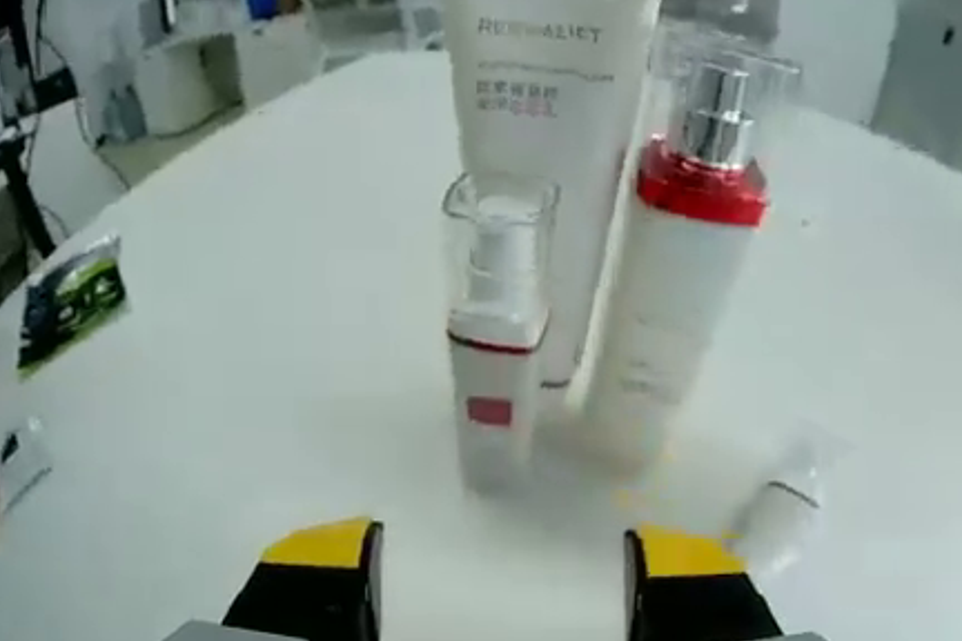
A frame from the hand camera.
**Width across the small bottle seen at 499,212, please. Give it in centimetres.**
The physical width of the small bottle seen at 499,212 comes out to 2.7cm.

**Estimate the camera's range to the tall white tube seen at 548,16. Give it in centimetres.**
The range from the camera to the tall white tube seen at 548,16 is 10.0cm.

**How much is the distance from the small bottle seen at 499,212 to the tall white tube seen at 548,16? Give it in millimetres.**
Straight-line distance, the small bottle seen at 499,212 to the tall white tube seen at 548,16: 53mm.

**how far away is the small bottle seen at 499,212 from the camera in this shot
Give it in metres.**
The range from the camera to the small bottle seen at 499,212 is 0.120m.

